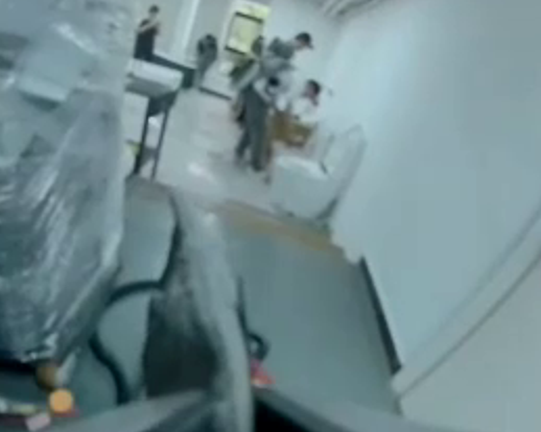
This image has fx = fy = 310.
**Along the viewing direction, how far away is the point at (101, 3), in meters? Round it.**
0.46 meters

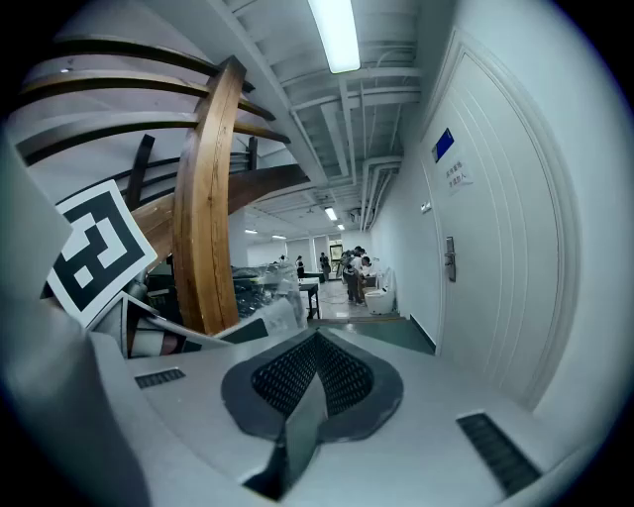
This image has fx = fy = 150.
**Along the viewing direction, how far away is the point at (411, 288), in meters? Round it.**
1.96 meters

